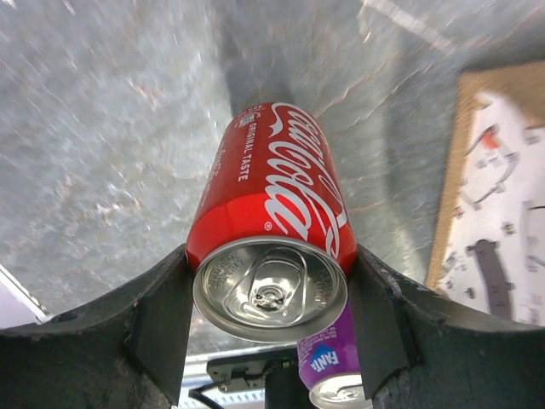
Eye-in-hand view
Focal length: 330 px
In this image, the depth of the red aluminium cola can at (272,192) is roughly 11.6 cm.
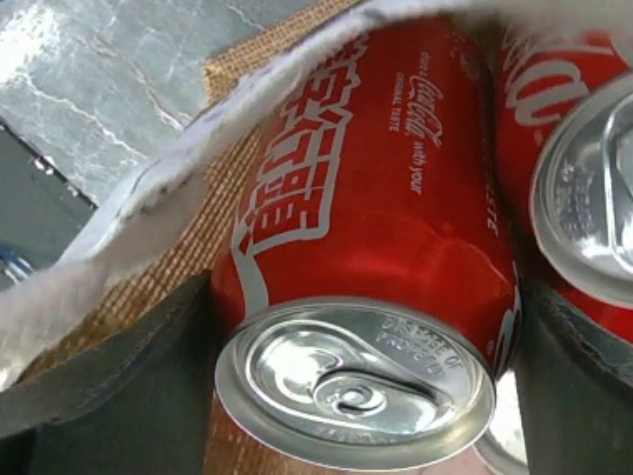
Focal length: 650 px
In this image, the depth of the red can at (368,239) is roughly 11.2 cm.
